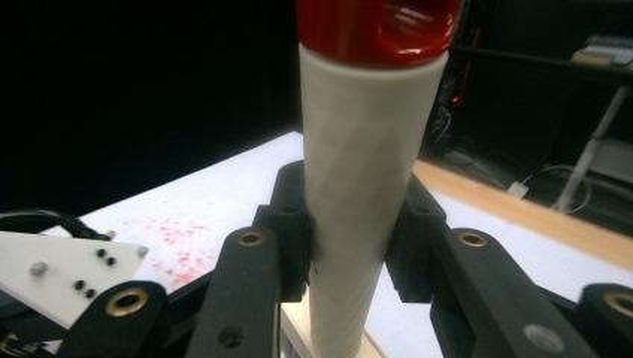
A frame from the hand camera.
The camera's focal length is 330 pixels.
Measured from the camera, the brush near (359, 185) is 0.07 m away.
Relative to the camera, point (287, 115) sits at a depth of 1.50 m.
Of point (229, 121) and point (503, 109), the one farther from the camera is point (503, 109).
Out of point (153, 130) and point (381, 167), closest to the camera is point (381, 167).
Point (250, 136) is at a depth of 1.39 m.
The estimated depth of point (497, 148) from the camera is 1.72 m.
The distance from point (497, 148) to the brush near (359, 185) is 1.92 m.
